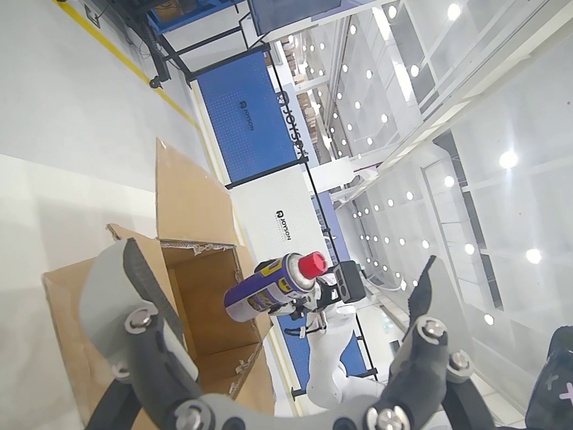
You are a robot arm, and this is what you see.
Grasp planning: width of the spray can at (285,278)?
60 mm
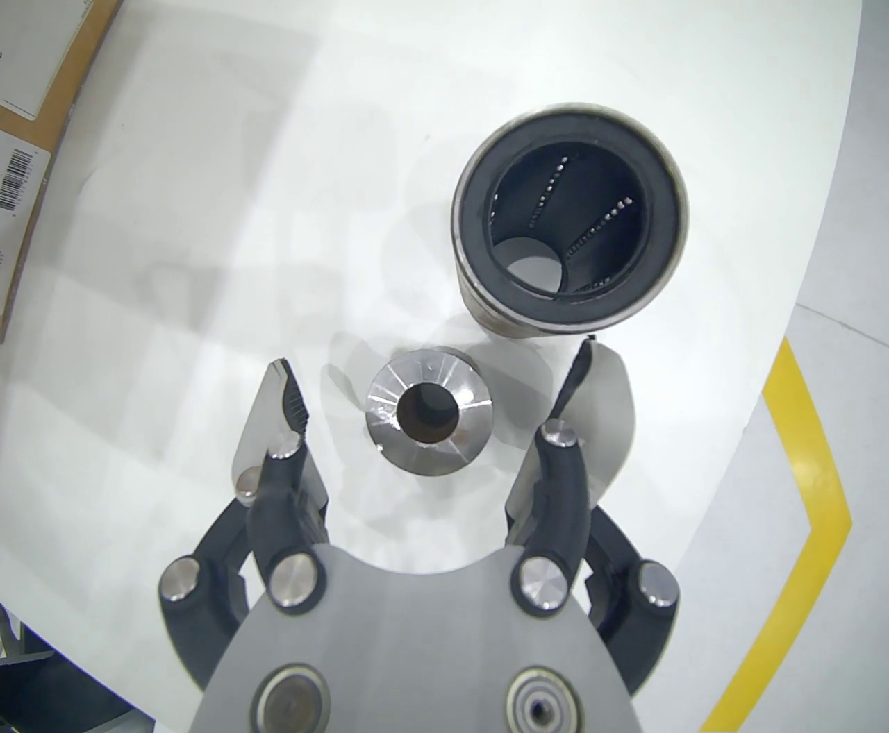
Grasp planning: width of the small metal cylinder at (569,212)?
51 mm
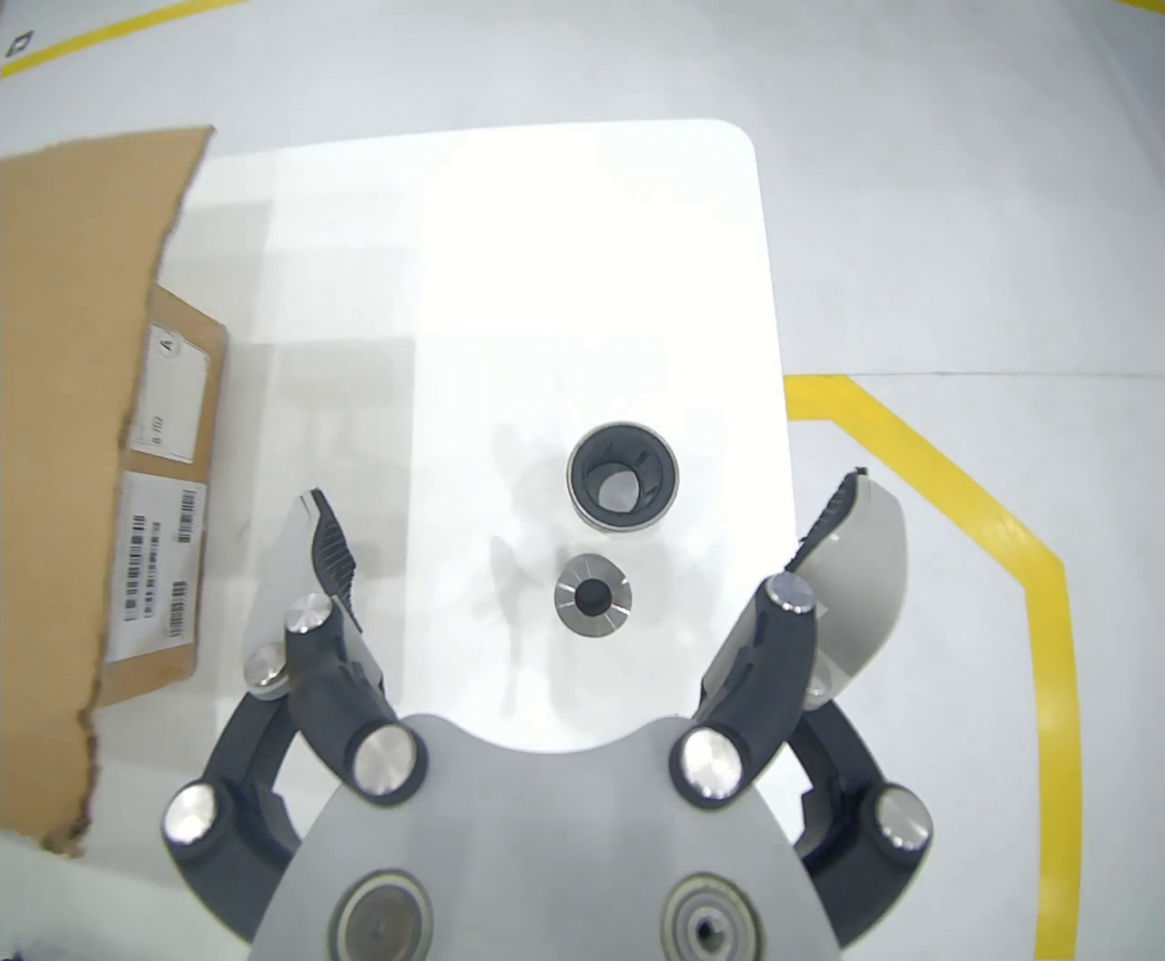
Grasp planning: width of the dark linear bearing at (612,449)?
51 mm
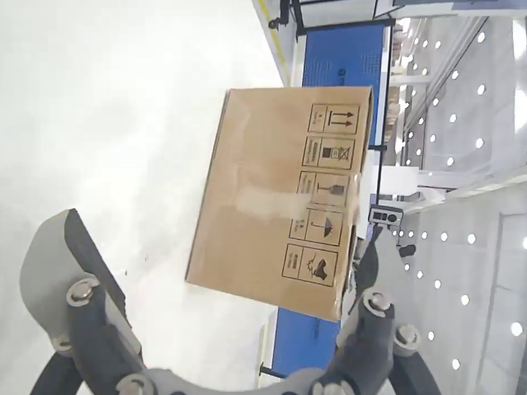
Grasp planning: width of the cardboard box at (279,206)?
159 mm
